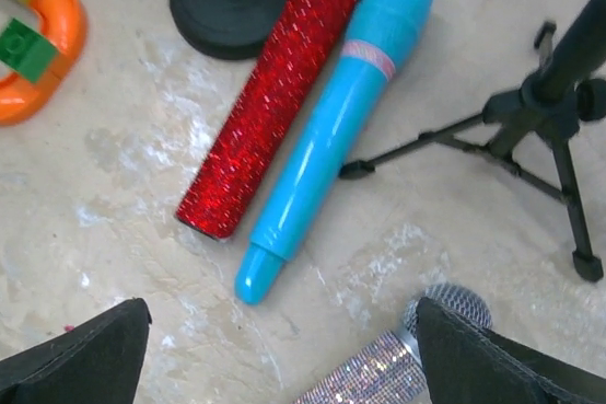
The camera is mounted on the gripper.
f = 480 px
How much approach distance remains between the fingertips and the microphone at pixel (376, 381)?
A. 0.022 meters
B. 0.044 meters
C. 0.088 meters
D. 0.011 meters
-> B
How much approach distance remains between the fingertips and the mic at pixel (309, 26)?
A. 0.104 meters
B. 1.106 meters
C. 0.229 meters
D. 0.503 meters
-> C
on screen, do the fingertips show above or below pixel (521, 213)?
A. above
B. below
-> B
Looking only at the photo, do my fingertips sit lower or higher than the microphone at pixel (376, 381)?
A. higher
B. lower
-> A
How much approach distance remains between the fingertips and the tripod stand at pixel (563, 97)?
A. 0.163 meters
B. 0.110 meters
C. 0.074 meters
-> B
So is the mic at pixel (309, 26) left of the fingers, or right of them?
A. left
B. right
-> B
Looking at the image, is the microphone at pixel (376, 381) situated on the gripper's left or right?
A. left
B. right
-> B
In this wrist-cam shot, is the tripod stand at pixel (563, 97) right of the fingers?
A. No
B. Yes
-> B
